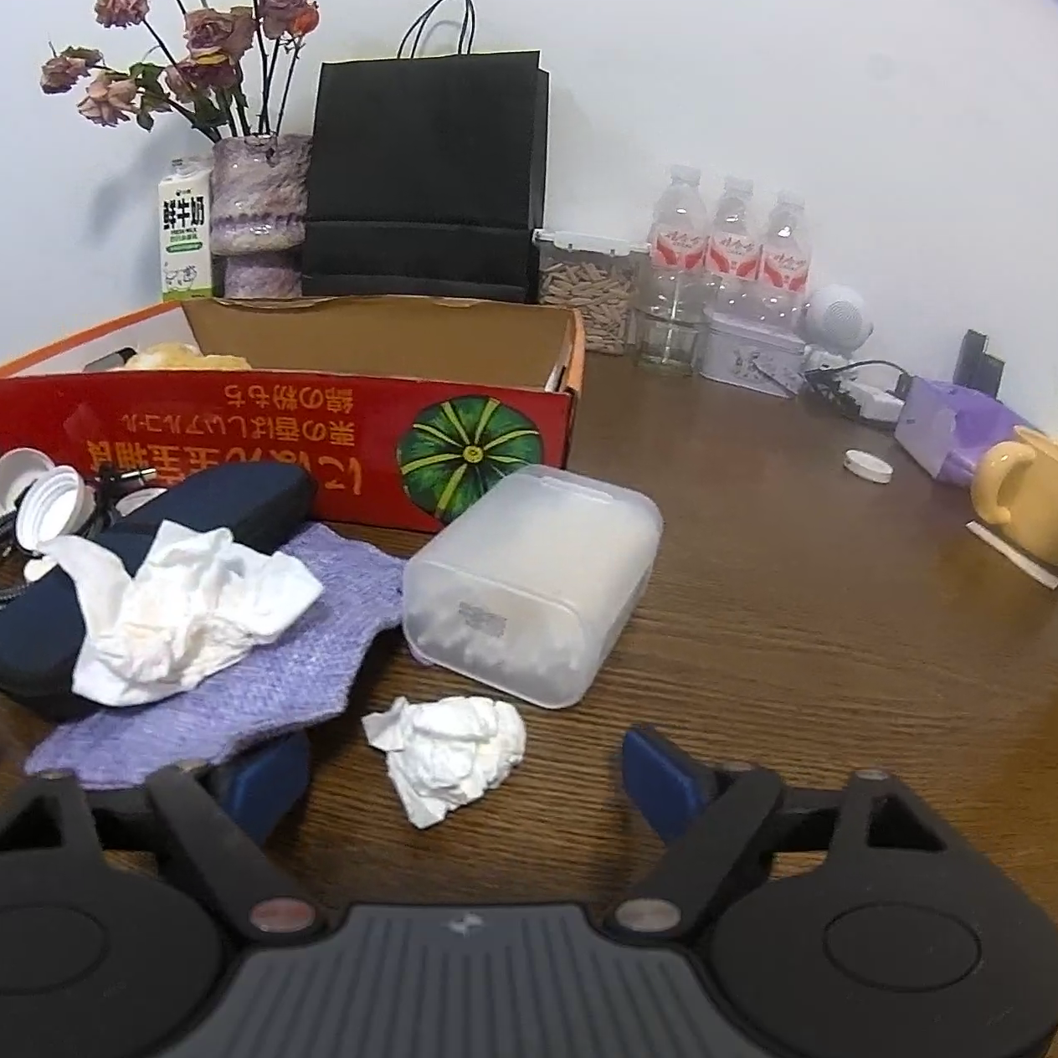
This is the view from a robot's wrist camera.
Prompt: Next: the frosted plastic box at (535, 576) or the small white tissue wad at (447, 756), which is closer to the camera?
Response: the small white tissue wad

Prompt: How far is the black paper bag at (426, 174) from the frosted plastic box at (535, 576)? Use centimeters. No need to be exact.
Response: 55 centimeters

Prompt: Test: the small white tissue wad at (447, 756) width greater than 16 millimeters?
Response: yes

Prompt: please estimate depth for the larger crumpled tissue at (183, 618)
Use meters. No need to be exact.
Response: 0.15 meters

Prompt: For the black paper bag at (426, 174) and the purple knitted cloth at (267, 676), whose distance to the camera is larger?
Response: the black paper bag

